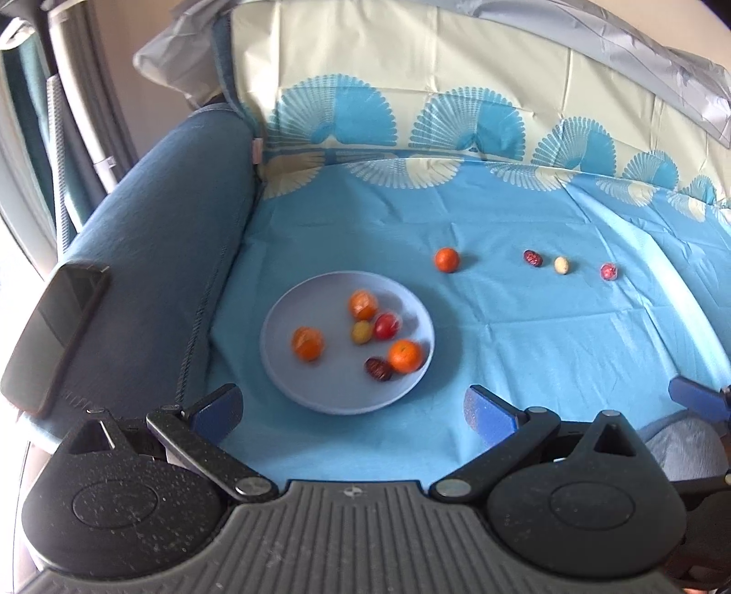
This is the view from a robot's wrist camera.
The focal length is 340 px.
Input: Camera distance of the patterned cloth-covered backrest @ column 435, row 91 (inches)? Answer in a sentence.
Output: The depth of the patterned cloth-covered backrest @ column 435, row 91 is 22.8 in.
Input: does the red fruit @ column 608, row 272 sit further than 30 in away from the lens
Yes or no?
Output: No
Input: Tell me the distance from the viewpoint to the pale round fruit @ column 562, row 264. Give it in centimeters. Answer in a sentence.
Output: The distance from the camera to the pale round fruit @ column 562, row 264 is 46.8 cm.
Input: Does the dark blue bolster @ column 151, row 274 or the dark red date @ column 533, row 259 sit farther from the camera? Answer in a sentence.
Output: As for the dark blue bolster @ column 151, row 274 and the dark red date @ column 533, row 259, the farther away is the dark red date.
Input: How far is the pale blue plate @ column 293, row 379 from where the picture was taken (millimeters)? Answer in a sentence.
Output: Relative to the camera, the pale blue plate @ column 293, row 379 sits at a depth of 361 mm.
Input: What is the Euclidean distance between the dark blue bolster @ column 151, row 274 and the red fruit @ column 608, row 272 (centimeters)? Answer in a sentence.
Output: Measured in 3D, the distance from the dark blue bolster @ column 151, row 274 to the red fruit @ column 608, row 272 is 66.1 cm.
